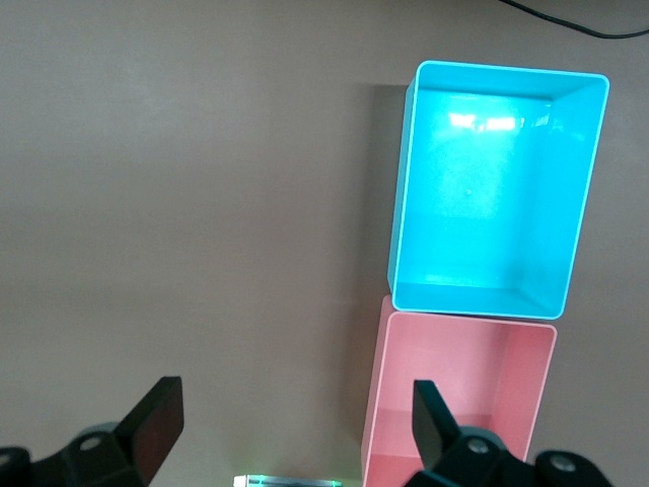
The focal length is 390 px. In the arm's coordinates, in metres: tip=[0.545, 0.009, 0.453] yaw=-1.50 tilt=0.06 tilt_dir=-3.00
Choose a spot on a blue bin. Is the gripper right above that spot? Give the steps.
Blue bin: at (401, 203)
Spot straight below the gripper: (315, 231)
Offset right in the picture ≈ 0.118 m
Offset up in the picture ≈ 0.047 m
Picture right, in the arm's axes = (cos(yaw), sin(yaw)) = (cos(-1.50), sin(-1.50)) = (0.071, -0.997)
Picture up, in the arm's axes = (-sin(yaw), cos(yaw)) = (0.997, 0.071)
Move = offset right × picture right + offset up × picture up = 0.118 × (0.071, -0.997) + 0.047 × (0.997, 0.071) = (0.055, -0.114) m
Goal = tip + move = (0.545, 0.009) + (0.055, -0.114) = (0.600, -0.105) m
Distance to move = √(0.055² + (-0.114)²) = 0.127 m
Lined up (within 0.02 m)? 0.127 ≥ 0.02, so no
